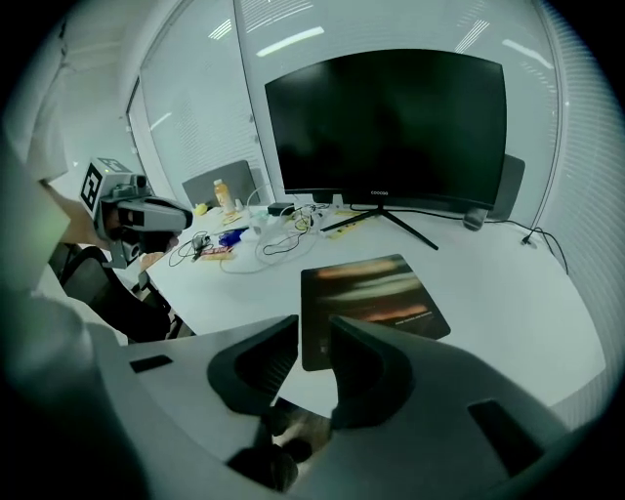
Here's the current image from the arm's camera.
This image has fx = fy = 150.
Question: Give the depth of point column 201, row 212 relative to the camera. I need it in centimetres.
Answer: 85.9 cm.

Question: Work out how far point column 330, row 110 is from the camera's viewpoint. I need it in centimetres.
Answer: 28.5 cm.

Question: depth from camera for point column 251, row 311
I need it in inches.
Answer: 10.5 in.

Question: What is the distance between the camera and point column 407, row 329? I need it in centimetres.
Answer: 19.0 cm.

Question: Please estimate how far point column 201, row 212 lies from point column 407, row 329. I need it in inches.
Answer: 47.0 in.

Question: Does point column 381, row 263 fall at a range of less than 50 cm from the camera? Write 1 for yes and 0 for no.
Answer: 1

